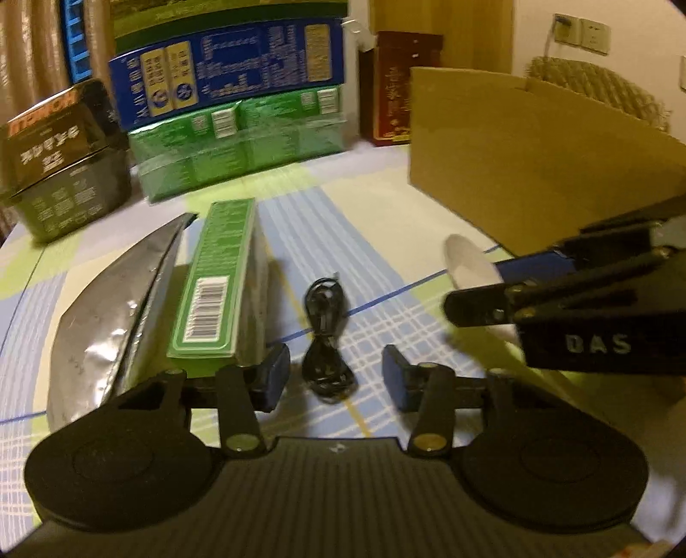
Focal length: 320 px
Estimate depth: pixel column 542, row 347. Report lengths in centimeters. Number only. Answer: 8.6
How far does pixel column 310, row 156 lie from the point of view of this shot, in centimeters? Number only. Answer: 39.3
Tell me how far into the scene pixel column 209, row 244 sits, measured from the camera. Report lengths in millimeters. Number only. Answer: 166
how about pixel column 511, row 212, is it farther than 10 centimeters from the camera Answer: yep
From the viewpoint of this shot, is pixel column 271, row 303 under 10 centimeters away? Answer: nope
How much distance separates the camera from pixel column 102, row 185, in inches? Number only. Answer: 11.8
